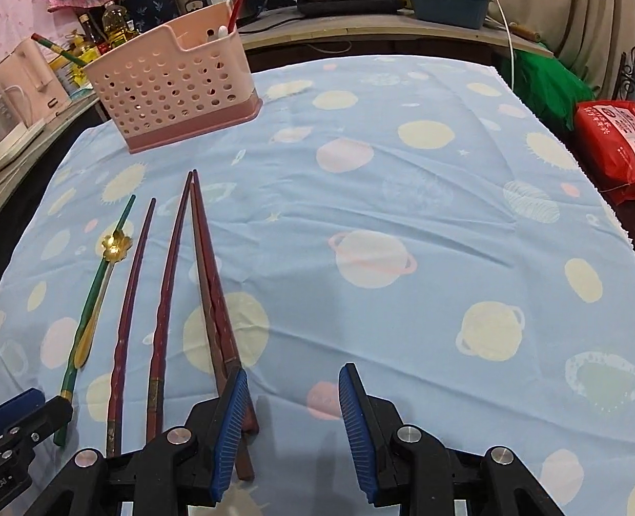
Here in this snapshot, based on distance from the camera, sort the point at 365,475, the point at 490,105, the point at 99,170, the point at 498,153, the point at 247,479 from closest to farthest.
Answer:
the point at 365,475, the point at 247,479, the point at 498,153, the point at 490,105, the point at 99,170

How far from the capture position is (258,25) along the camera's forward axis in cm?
70.2

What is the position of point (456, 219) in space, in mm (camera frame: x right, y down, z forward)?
(92, -27, 196)

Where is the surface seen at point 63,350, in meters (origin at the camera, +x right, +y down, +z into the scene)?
(-0.193, 0.064, 0.177)

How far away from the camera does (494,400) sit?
0.12 meters

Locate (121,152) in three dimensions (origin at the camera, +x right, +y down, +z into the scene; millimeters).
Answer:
(-270, -158, 370)

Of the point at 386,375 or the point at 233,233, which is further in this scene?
the point at 233,233

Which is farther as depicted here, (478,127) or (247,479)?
(478,127)

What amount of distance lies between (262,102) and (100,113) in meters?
0.57

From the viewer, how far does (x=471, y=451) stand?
112 millimetres

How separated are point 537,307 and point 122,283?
28.1 cm

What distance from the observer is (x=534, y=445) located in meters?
0.10

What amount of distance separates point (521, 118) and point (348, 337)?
1.068 ft

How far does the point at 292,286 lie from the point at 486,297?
0.11m

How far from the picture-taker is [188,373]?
0.513 ft

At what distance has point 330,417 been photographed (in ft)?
0.44

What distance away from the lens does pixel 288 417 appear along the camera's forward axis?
135 mm

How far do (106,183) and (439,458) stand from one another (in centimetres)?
41.2

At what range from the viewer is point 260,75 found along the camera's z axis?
44.1 cm

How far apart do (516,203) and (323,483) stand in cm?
21.9

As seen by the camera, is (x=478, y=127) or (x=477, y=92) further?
(x=477, y=92)

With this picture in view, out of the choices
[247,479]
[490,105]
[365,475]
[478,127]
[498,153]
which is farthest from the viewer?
[490,105]

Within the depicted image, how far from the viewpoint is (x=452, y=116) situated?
0.929ft
